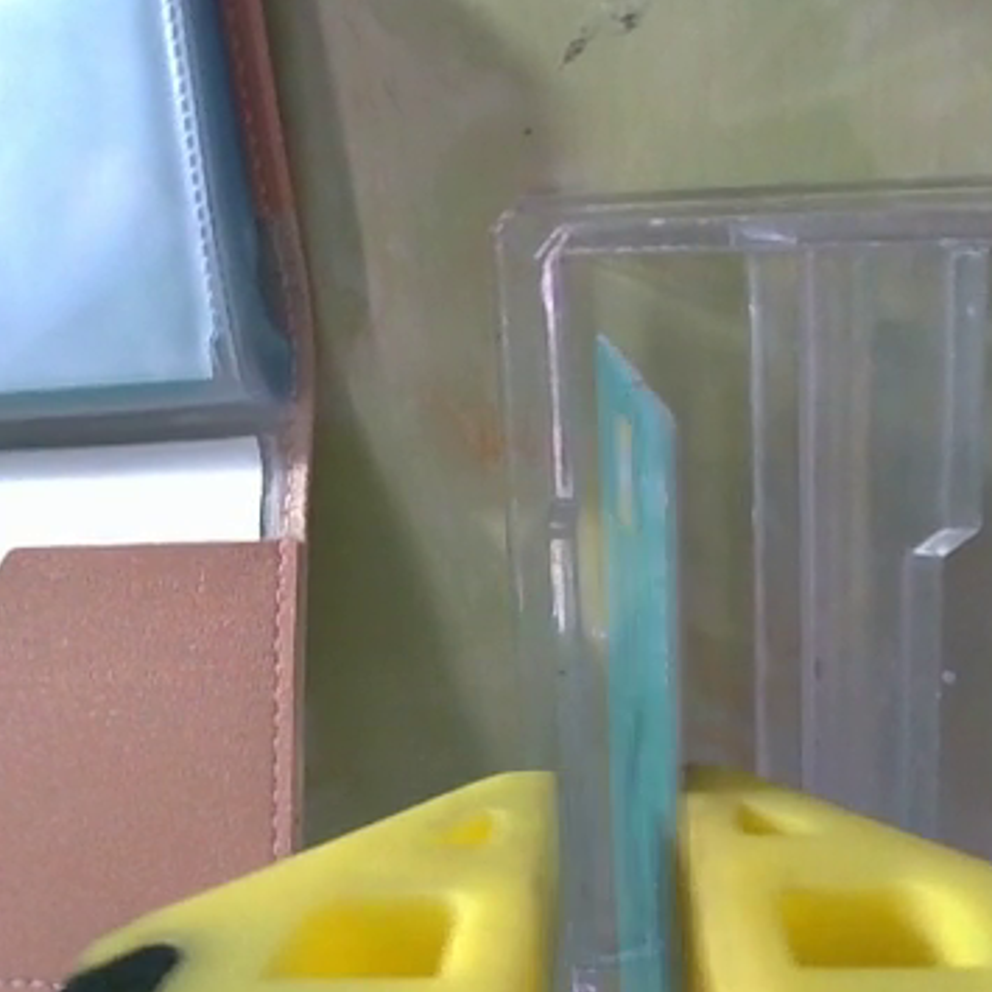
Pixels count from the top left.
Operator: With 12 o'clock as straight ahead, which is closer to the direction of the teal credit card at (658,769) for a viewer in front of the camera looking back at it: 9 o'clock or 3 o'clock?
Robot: 9 o'clock
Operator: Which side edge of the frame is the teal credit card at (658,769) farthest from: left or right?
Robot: left
